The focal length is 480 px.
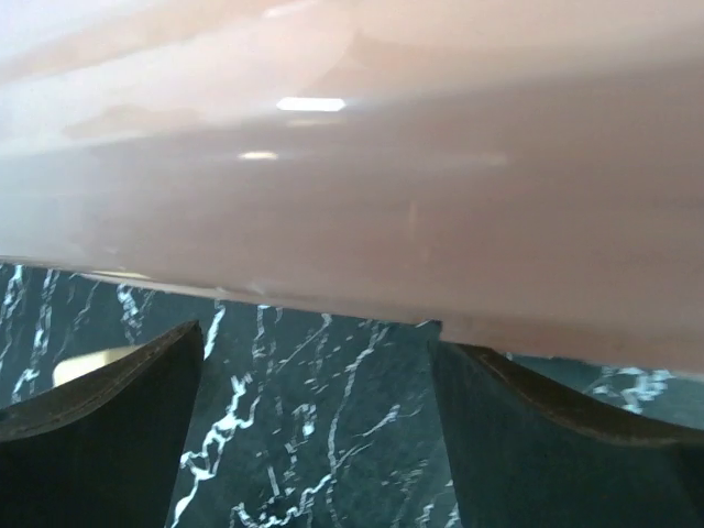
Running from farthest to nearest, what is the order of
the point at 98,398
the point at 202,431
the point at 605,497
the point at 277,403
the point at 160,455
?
the point at 202,431 → the point at 277,403 → the point at 160,455 → the point at 98,398 → the point at 605,497

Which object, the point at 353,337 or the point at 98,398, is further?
the point at 353,337

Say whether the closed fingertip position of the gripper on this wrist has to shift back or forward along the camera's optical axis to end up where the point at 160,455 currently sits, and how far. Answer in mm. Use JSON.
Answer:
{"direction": "back", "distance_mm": 43}

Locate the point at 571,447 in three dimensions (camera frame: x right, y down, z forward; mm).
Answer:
(30, 25, 67)

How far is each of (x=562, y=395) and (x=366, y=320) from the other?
7.06 inches

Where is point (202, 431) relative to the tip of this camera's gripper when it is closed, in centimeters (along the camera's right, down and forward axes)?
(-9.2, 9.6, 17.4)

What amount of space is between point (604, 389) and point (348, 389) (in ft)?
0.42

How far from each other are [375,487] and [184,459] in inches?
5.88

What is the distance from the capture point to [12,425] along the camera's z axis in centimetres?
6.6

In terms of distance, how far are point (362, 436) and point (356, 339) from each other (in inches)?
2.13

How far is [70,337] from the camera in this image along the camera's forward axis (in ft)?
1.30

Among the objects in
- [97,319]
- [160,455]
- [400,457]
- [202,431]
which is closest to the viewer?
[160,455]

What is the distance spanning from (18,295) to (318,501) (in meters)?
0.36

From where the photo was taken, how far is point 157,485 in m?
0.10

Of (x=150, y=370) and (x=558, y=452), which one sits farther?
(x=150, y=370)

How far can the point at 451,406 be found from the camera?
12.6cm

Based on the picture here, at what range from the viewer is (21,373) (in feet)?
1.42

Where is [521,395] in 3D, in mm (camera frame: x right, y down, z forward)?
(31, 24, 88)

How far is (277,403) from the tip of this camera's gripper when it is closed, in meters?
0.16

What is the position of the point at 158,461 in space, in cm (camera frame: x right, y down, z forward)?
(-4.4, 4.5, 10.5)

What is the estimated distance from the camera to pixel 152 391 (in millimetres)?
100

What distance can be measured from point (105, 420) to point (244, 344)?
23.2 cm

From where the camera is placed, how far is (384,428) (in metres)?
0.26

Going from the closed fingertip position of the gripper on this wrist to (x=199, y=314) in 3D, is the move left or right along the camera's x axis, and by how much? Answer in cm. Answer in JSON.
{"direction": "left", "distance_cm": 9.5}

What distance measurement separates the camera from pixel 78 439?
0.07 meters

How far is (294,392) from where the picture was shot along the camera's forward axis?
0.29m

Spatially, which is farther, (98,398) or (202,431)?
(202,431)
